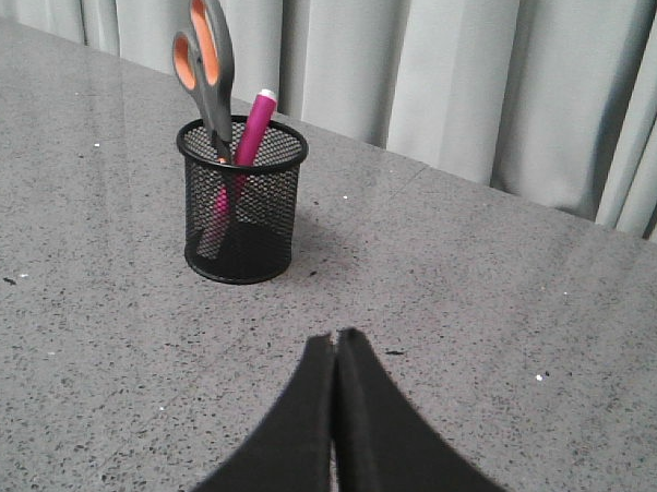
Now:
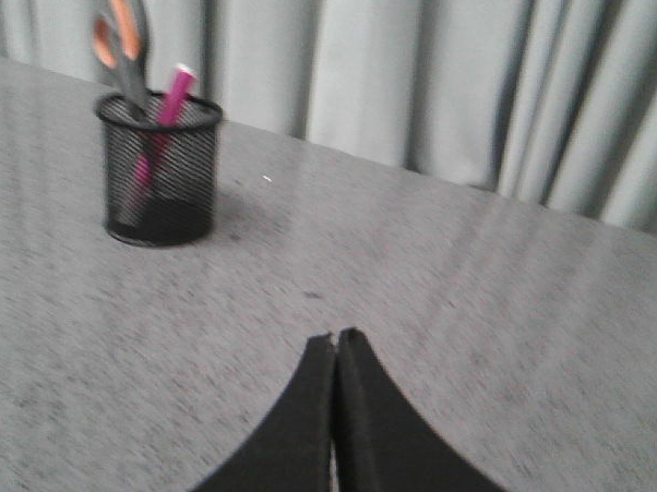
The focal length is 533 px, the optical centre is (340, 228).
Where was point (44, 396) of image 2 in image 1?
[126, 469]
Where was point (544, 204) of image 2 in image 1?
[647, 238]
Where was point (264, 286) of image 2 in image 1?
hidden
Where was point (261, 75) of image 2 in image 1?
[342, 79]
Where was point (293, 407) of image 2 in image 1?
on the gripper
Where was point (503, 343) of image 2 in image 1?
[603, 425]
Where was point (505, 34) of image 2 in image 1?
[618, 47]
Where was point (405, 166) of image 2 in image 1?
[492, 184]
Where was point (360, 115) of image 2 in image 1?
[445, 127]
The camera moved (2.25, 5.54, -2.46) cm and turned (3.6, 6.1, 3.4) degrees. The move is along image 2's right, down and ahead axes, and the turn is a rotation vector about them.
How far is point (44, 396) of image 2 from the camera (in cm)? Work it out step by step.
Match in image 1: (126, 469)
Lens distortion: small
Without the rotation = (126, 469) rotated by (-3.6, -6.1, -3.4) degrees = (66, 539)
Parallax in y = 539 − 396 = 143 px
Pixels from centre = 539 − 228 = 311 px
Depth = (focal length × move down − pixels from centre × move ahead) ÷ parallax = (533 × 5.54 − 311 × (-2.46)) ÷ 143 = (2952.82 − (-765.06)) ÷ 143 = 3717.88 ÷ 143 = 26.0 cm
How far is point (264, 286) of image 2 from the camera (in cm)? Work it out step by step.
Match in image 1: hidden, so can't triangulate
Depth by eye ≈ 37.5 cm
